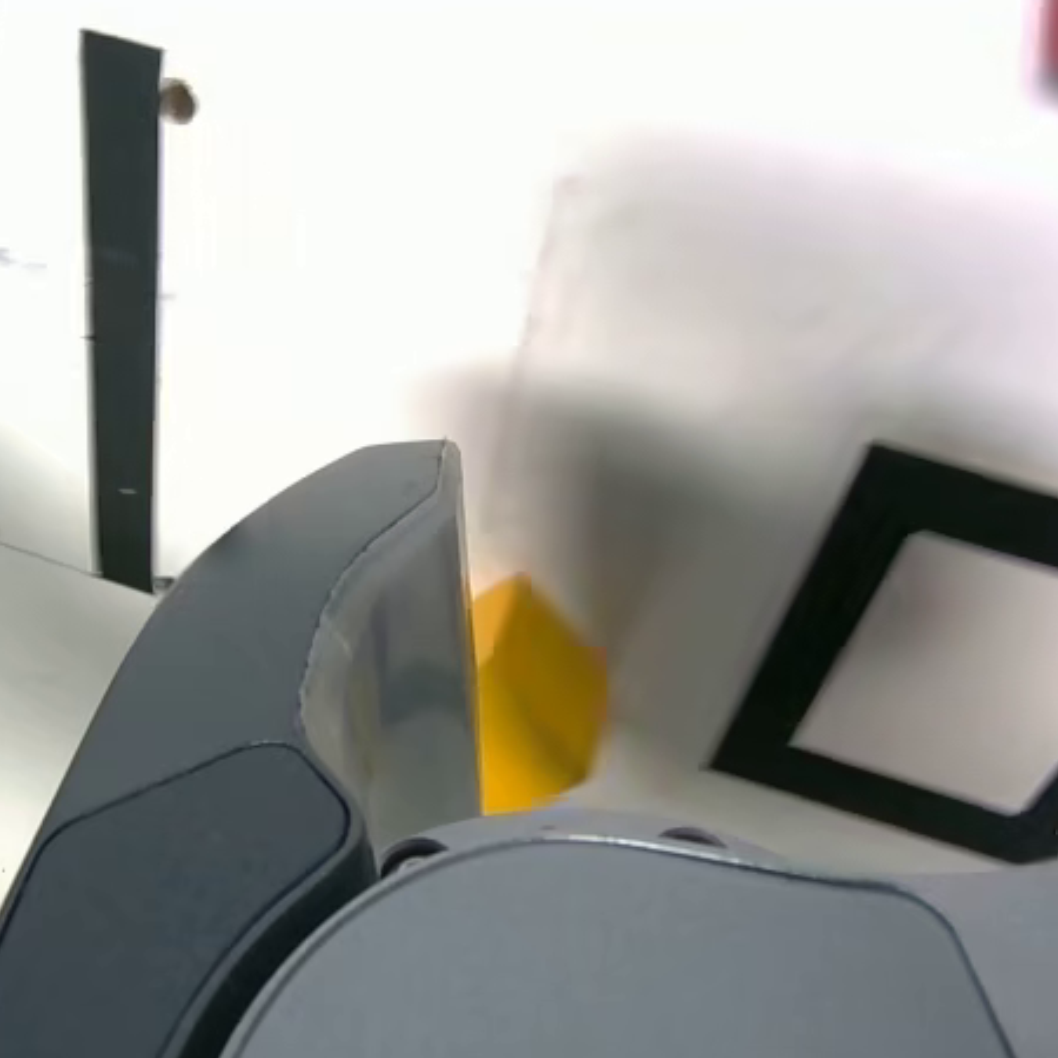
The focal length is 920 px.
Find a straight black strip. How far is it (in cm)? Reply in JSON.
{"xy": [118, 69], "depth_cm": 20.2}
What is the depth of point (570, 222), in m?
0.195
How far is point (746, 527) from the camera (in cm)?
22.0
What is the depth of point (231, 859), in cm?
6.7
